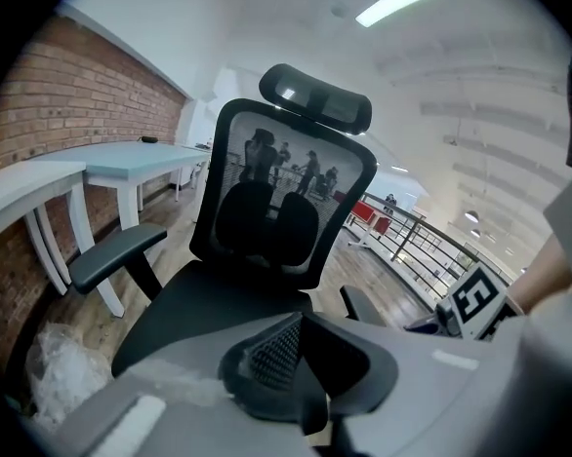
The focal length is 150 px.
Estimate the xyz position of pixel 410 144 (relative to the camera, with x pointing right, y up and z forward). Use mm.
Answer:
(2909, 2090, 2604)

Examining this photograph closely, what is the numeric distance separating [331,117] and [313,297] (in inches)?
47.80

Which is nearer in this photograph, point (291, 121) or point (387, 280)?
point (291, 121)

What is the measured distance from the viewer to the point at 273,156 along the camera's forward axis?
424 millimetres

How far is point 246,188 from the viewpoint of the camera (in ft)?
1.409

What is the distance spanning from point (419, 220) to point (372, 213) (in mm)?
831

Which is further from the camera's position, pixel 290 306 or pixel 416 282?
pixel 416 282

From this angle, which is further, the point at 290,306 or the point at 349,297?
the point at 290,306

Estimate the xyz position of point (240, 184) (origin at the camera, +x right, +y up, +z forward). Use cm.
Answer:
(-13.5, 13.1, 42.5)

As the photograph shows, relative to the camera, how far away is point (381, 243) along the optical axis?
2.475 metres

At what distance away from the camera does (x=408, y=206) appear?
4.015 meters

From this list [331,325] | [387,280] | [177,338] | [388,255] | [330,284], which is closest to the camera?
[331,325]

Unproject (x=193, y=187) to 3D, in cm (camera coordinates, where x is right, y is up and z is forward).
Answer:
(-169.0, 76.5, 247.4)

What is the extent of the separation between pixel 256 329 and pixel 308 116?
0.547 metres

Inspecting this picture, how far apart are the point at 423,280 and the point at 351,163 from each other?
2.607 metres

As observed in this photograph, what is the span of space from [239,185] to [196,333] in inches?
16.34

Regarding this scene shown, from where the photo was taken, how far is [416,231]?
6.648 feet

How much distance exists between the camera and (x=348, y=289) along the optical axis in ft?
1.179

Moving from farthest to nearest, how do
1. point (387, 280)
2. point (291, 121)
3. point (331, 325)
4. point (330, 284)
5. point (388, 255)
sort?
point (388, 255) → point (387, 280) → point (330, 284) → point (291, 121) → point (331, 325)

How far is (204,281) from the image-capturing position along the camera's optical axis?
0.436 meters

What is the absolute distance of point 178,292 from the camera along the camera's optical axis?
36.0 centimetres

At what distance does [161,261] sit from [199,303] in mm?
905

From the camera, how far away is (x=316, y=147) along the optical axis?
17.02 inches
